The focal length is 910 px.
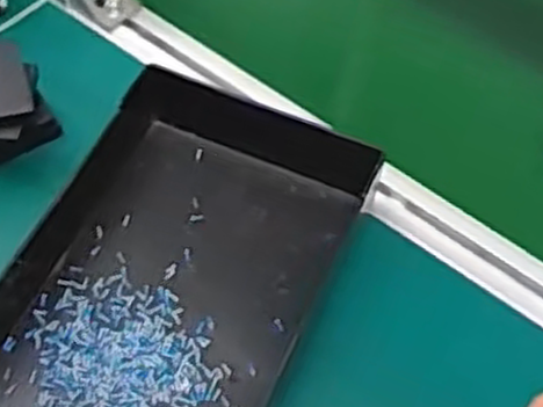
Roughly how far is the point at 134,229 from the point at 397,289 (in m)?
0.163

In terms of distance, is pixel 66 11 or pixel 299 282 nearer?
pixel 299 282

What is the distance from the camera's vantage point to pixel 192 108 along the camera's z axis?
60.6cm

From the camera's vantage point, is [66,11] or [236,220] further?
[66,11]

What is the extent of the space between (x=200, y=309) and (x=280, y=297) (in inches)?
1.86

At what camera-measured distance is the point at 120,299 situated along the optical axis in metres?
0.524

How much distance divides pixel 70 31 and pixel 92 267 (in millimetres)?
210

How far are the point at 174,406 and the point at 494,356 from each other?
18.7 cm

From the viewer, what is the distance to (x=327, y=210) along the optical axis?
1.883ft

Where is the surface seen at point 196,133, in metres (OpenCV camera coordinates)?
(-0.050, -0.046, 0.613)

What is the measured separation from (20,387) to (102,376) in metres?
0.044

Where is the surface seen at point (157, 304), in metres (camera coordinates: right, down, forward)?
(-0.065, 0.058, 0.525)

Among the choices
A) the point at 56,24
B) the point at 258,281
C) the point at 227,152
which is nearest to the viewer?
the point at 258,281

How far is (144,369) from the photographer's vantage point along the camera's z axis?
501 millimetres

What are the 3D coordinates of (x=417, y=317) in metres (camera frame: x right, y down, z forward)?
(0.086, 0.067, 0.538)

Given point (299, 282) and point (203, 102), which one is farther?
point (203, 102)

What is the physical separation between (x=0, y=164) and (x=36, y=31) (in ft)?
0.394

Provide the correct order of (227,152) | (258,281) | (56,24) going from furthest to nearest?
(56,24), (227,152), (258,281)

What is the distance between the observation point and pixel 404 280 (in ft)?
1.802

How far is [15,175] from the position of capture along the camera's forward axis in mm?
587

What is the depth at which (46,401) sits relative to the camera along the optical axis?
487mm

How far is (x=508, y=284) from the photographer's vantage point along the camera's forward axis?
55.6 centimetres

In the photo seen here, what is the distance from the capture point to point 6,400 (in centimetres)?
49.1
